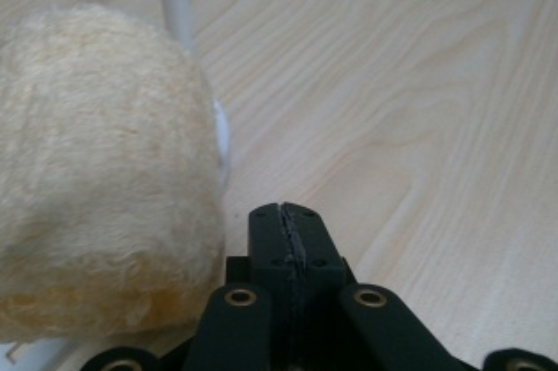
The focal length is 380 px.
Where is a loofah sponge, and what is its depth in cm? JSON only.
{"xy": [80, 253], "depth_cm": 7.7}
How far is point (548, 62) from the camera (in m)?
0.192
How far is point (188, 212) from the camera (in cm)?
9.0
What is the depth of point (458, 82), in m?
0.182
